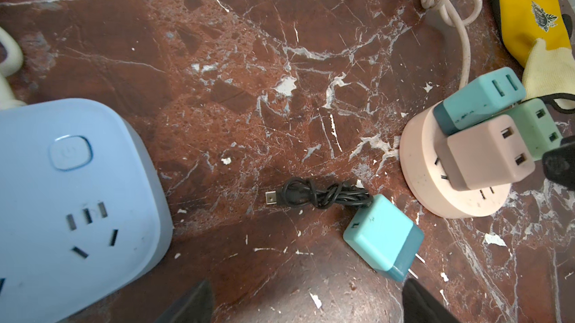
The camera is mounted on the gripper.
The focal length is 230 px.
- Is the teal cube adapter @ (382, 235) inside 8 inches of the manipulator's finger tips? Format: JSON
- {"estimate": true}
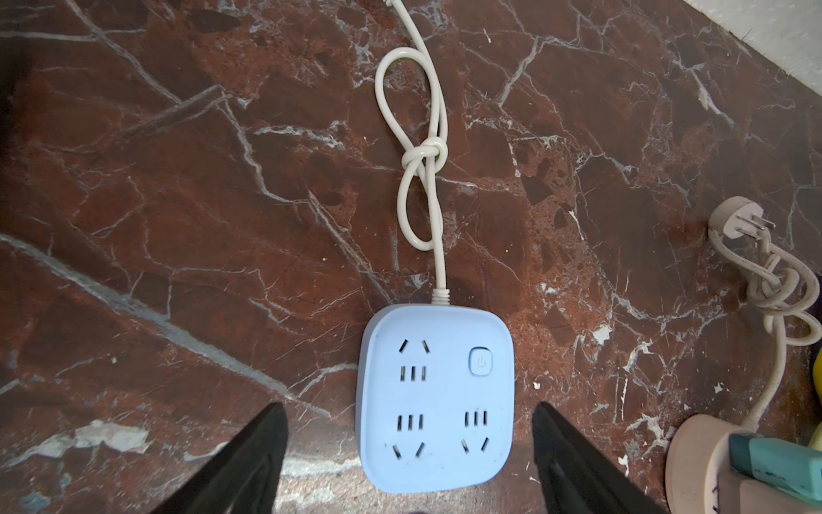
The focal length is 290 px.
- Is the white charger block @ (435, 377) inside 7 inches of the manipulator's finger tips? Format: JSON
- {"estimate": true}
